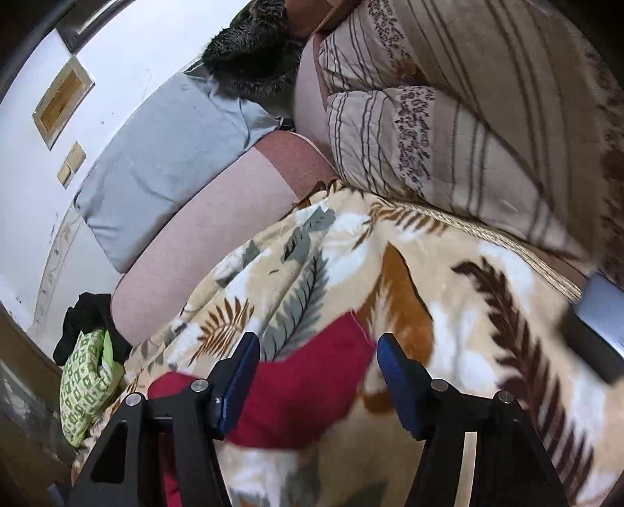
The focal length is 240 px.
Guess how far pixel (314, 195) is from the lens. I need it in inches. 18.6in
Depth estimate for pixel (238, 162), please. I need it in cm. 51.6cm
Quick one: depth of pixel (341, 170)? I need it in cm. 42.1cm
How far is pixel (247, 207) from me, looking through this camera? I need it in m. 0.480m
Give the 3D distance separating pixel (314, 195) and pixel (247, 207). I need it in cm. 14.4cm
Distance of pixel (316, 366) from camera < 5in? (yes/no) No
